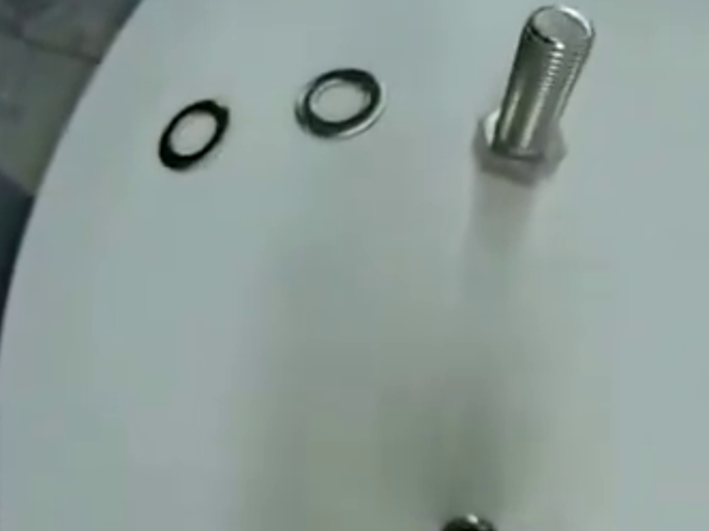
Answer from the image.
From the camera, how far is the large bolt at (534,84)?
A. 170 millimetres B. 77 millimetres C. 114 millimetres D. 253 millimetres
C
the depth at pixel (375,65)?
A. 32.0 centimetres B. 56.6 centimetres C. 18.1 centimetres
C
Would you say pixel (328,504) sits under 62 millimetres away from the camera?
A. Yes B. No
B
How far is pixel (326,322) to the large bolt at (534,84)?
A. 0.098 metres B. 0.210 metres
A
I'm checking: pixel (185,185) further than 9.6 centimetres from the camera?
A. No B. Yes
B
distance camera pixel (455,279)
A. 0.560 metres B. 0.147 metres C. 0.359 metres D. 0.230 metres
B
